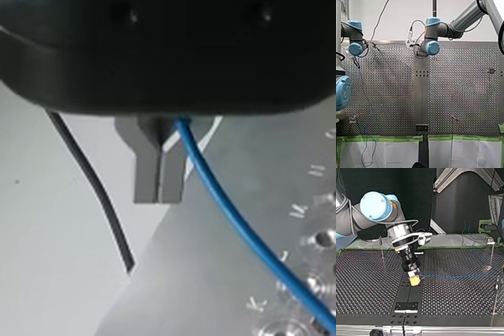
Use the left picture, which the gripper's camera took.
1. Given the point at (210, 202) and the point at (64, 259), return the one farther from the camera.
The point at (64, 259).
2. Based on this photo, what's the distance between the point at (103, 133) and the point at (48, 216), in millimetres? Roughly is fine.
262 mm.
3. Estimate the camera's range to the point at (26, 117). Measure in millimetres. Roughly is fine.
1553 mm.
4. From the camera's point of view, is the point at (103, 133) more than 800 mm away? True or false?
True.
5. The point at (22, 313) is how far from the camera, in millimetres? Roughly is fine.
1105 mm.
6. please estimate depth for the point at (48, 216)
Measure in millimetres. Roughly is fine.
1263 mm.
7. Less than 2000 mm from the camera: is that where the point at (6, 273) is? True or false?
True.
8. Straight-line distance, the point at (22, 313) to the point at (210, 202), in millimetres? Roughly is fine.
951 mm.
